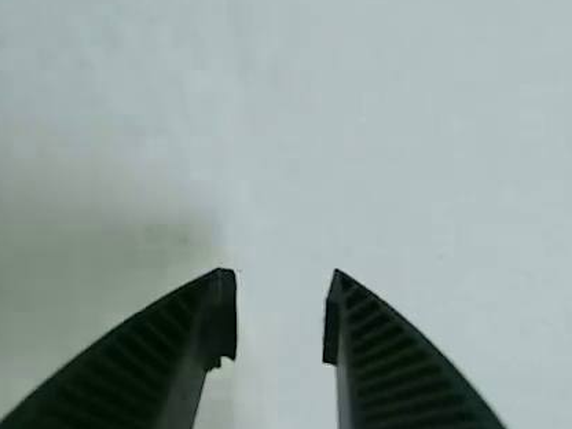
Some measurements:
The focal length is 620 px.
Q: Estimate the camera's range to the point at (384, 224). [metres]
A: 0.185 m.
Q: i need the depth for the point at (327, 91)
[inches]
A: Maybe 7.1 in.
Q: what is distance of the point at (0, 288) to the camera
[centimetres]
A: Somewhere near 16.8 cm.
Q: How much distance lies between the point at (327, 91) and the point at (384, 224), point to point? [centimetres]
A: Around 4.3 cm.
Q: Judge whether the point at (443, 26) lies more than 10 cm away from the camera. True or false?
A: true
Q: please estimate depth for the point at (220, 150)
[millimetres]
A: The camera is 176 mm from the point at (220, 150).
